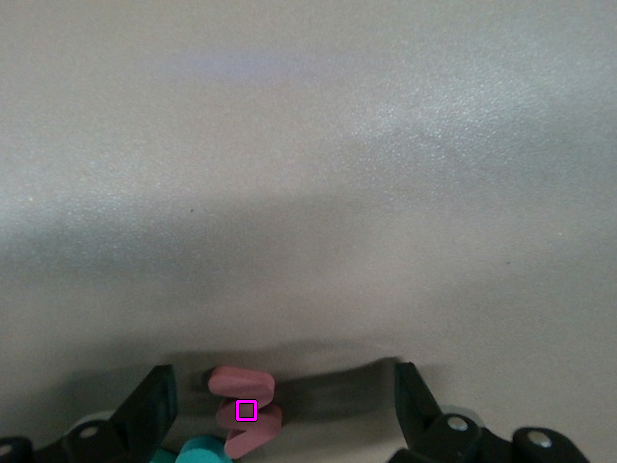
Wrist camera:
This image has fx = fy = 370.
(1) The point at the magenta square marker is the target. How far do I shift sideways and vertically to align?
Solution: Left 1.4 centimetres; down 0.6 centimetres.
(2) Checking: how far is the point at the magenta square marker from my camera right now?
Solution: 14.3 centimetres.
